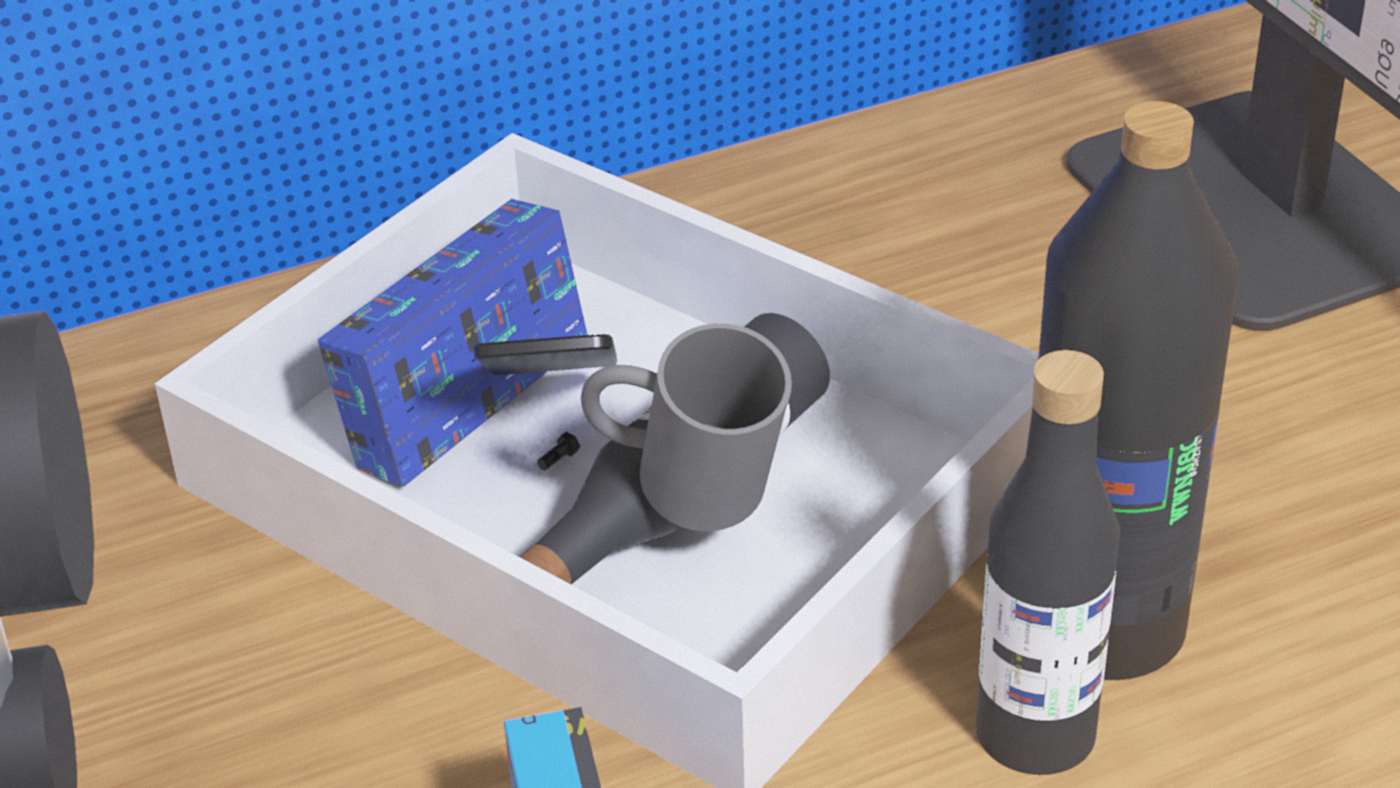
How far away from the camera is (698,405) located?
124.6 centimetres

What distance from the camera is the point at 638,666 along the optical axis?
3.734 ft

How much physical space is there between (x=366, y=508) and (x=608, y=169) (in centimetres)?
52.9

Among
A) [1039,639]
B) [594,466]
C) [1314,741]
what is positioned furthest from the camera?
[594,466]

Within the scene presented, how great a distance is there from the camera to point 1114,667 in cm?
119.4

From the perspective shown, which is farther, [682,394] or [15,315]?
[682,394]

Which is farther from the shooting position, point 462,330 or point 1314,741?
point 462,330

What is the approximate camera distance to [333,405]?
1.383 m

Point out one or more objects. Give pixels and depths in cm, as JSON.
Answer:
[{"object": "bottle", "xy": [1157, 363], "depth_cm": 106.7}]

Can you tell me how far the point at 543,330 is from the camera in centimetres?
137.9

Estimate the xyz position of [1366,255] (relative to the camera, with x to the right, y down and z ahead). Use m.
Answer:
(0.412, -0.086, 1.454)

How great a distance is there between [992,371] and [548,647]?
11.82 inches

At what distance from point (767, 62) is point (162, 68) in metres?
0.439

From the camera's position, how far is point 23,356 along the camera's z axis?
56.1 cm

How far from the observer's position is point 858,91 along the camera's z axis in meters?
1.743

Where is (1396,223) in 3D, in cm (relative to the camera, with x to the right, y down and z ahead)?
(43.8, -10.7, 147.9)

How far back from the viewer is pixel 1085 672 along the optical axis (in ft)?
3.655

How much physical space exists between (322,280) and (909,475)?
355 millimetres
